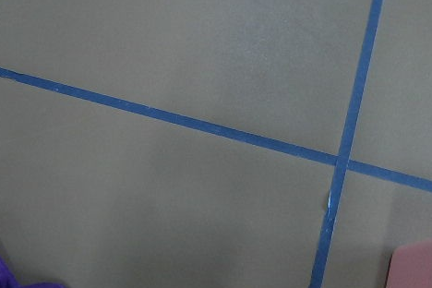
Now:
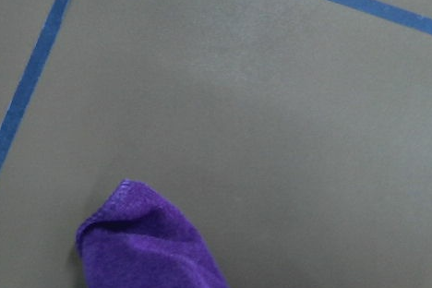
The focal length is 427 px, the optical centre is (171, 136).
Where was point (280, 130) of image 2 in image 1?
[56, 183]
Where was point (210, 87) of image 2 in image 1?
[17, 159]
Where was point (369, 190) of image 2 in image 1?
[107, 217]
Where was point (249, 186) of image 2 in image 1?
[35, 218]
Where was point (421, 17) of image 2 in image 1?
[148, 107]
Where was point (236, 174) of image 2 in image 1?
[28, 211]
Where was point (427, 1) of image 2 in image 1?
[153, 96]
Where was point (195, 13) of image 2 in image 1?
[11, 115]
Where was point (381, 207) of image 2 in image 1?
[113, 227]
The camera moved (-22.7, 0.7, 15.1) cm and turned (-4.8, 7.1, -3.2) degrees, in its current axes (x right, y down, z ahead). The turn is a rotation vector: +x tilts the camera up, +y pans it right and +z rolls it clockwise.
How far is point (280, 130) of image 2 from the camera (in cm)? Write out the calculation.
Match in image 1: (56, 183)
Lens distortion: small
Corrected for the turn = (56, 183) rotated by (4.8, -7.1, 3.2) degrees = (-4, 140)
Shift in x = -4 - 280 = -284 px
Pixels from centre = -4 - 171 = -175 px
Depth = (focal length * move right - pixels from centre * move ahead) / shift = (427 * (-22.7) - (-175) * 15.1) / (-284) = (-9692.9 - (-2642.5)) / (-284) = -7050.4 / (-284) = 24.8 cm
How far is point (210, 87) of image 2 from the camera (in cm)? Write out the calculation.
Match in image 1: (17, 159)
Lens distortion: small
Corrected for the turn = (17, 159) rotated by (4.8, -7.1, 3.2) degrees = (-46, 113)
Shift in x = -46 - 210 = -256 px
Pixels from centre = -46 - 171 = -217 px
Depth = (focal length * move right - pixels from centre * move ahead) / shift = (427 * (-22.7) - (-217) * 15.1) / (-256) = (-9692.9 - (-3276.7)) / (-256) = -6416.2 / (-256) = 25.1 cm
